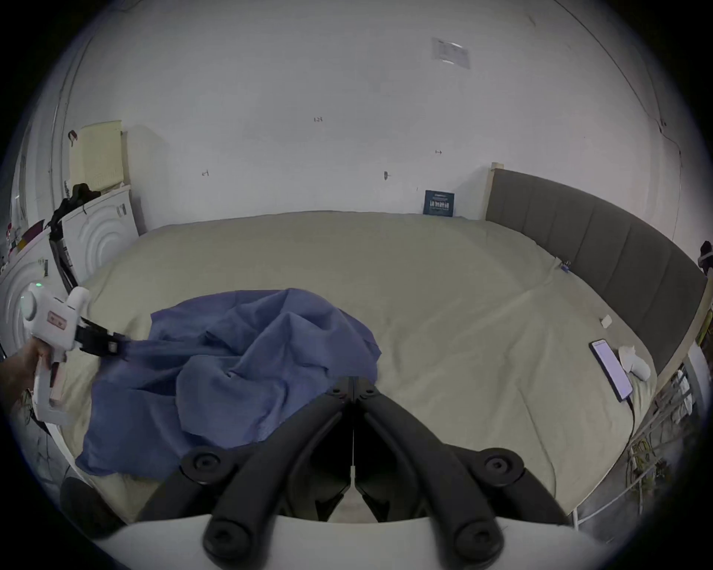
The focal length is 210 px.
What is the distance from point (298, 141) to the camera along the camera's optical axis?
842 mm

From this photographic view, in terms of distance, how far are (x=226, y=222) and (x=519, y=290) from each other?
1185 mm

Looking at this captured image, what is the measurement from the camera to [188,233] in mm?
769

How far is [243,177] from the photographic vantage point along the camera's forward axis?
2.968 feet

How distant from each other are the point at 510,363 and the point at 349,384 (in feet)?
0.96

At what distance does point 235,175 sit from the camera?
89.2 cm

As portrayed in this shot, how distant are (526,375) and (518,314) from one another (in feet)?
0.50

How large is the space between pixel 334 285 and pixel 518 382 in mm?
364

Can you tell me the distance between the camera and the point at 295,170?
3.012 feet

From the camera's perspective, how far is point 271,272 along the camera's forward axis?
45.3 cm

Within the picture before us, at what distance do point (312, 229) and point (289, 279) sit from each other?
348 millimetres

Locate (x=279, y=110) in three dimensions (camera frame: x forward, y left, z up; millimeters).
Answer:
(742, 374, 845)

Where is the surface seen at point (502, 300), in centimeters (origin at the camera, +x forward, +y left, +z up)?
(37.6, -30.8, -3.2)

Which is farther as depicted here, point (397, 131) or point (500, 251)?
point (397, 131)

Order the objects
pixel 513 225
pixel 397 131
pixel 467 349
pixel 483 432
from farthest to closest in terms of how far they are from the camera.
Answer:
pixel 397 131, pixel 513 225, pixel 467 349, pixel 483 432

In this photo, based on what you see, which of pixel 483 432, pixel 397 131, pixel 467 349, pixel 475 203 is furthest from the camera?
pixel 475 203

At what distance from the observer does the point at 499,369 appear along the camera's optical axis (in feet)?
0.81

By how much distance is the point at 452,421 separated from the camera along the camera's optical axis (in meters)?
0.20

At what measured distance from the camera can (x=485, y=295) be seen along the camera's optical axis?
1.290ft

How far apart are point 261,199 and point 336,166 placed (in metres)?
0.42

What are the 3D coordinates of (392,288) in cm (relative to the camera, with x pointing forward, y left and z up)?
(41.2, -7.0, -0.6)

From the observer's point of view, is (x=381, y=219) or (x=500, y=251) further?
(x=381, y=219)
